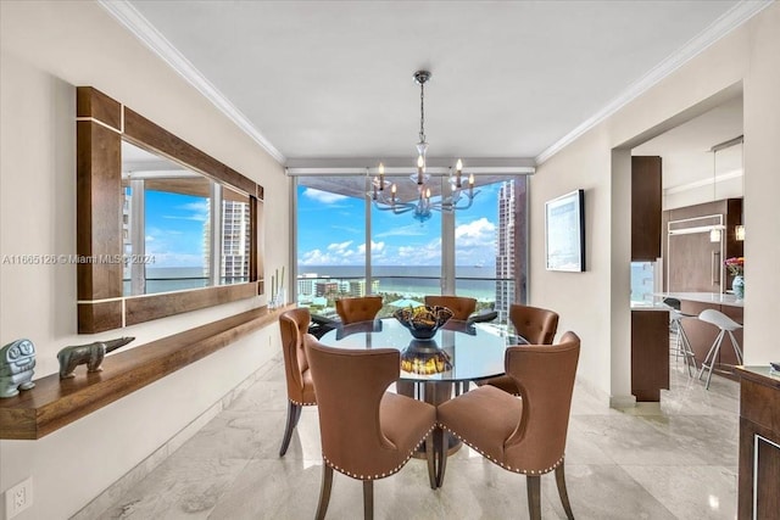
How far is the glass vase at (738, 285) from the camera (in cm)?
376.6
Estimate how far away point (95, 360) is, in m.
1.428
